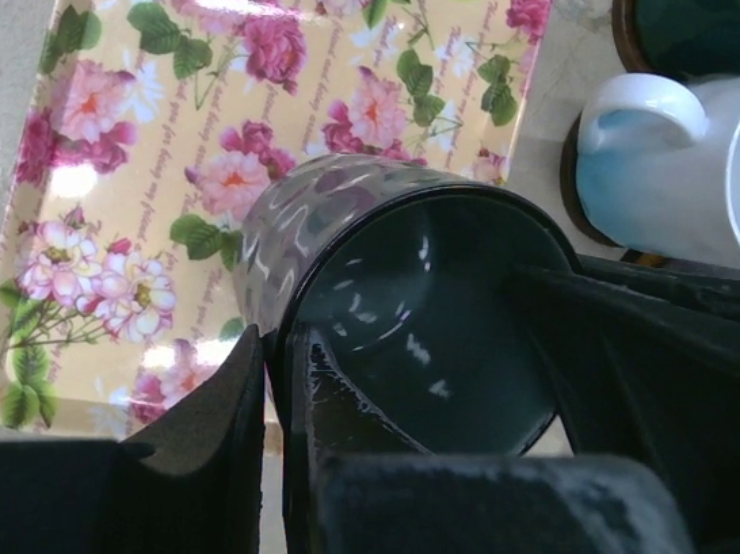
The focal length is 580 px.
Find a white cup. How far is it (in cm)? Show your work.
Pixel: (721, 161)
Edge pixels: (721, 79), (721, 264)
Size in the image = 264 - 79 = 185 px
True size: about 8.1 cm
Distance from the camera = focal length * true size / size in the image = 580 * 8.1 / 185 = 25.4 cm
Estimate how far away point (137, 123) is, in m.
0.242
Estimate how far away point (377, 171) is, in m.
0.165
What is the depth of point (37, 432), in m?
0.232
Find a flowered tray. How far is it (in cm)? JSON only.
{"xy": [278, 33], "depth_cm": 25.7}
